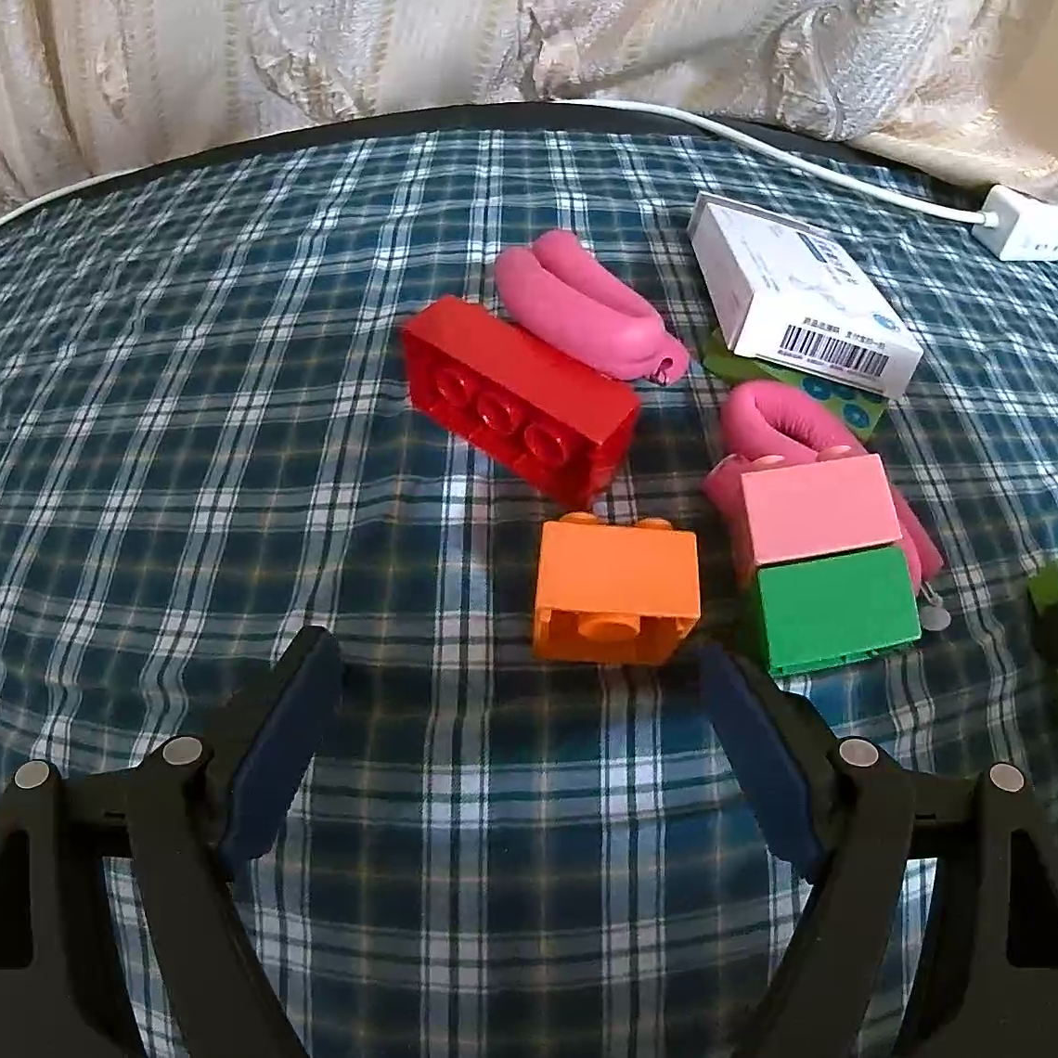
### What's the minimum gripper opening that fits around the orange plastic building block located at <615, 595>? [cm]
3.1 cm.

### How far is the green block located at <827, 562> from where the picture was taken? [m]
0.097 m.

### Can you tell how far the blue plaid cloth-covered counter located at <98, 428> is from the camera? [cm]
16.9 cm.

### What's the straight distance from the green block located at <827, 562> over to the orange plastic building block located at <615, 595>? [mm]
42 mm.

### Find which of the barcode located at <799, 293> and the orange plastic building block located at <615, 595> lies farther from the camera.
The barcode.

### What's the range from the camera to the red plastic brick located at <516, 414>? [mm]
138 mm.

